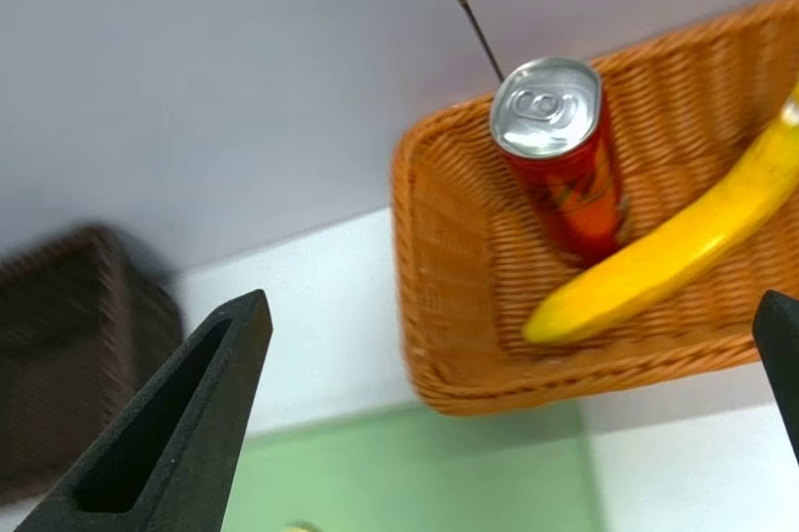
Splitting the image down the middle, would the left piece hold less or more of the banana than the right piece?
less
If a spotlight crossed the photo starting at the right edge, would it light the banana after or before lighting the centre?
before
